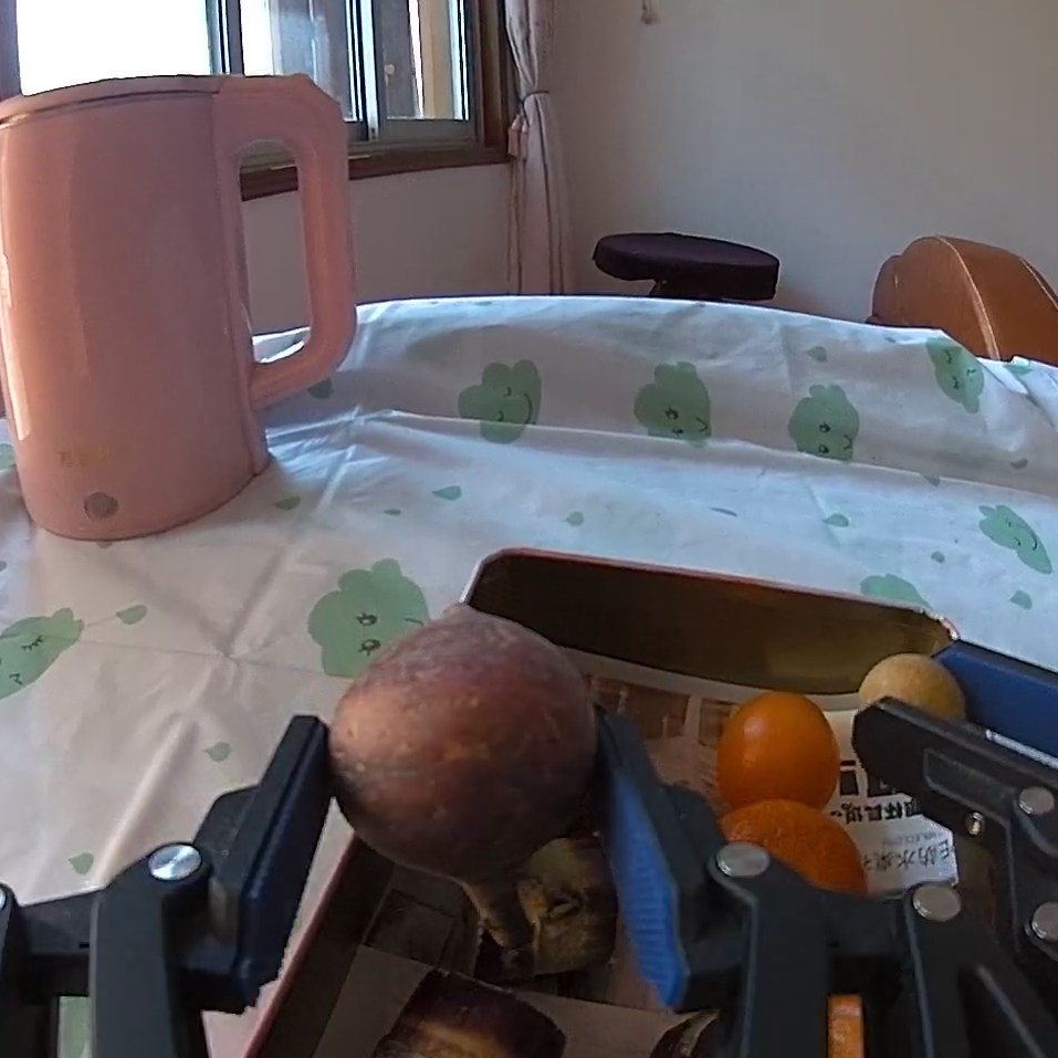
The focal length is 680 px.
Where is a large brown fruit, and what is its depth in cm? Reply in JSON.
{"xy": [463, 740], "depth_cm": 9.6}
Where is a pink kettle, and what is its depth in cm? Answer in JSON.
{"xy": [132, 380], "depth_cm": 27.1}
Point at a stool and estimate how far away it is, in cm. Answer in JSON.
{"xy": [684, 265], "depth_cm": 177.3}
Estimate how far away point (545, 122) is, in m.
1.908
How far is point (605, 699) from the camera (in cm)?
20.6
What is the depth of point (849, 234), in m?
1.893
